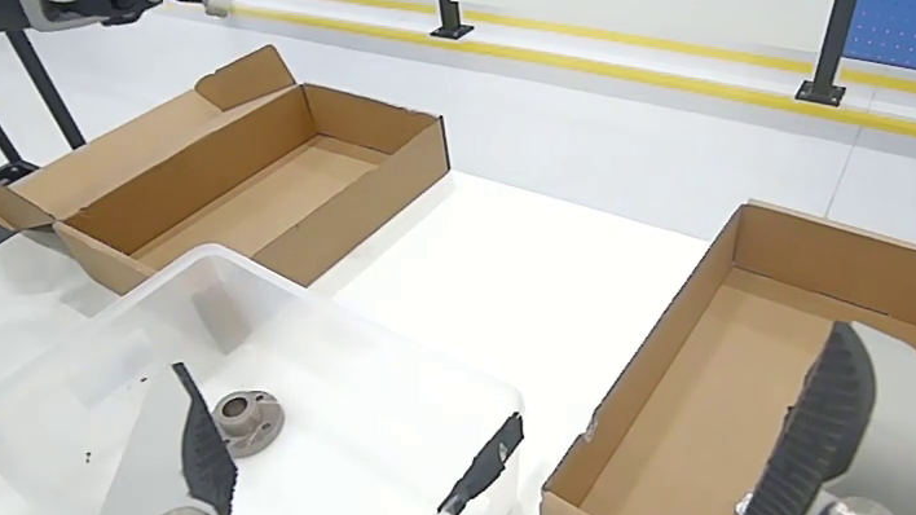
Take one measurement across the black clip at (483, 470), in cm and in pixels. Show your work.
True size ≈ 6.0 cm
Edge pixels: (448, 513), (523, 422)
Size in the image = √((523 - 448)² + (513 - 422)²) = 118 px
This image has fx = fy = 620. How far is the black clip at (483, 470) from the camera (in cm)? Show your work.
Depth = focal length × true size / size in the image = 620 × 6.0 / 118 = 31.5 cm
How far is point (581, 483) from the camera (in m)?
0.379
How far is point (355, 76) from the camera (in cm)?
217.0
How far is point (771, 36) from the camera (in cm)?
191.2
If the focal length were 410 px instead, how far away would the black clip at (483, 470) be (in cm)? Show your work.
Depth = focal length × true size / size in the image = 410 × 6.0 / 118 = 20.8 cm
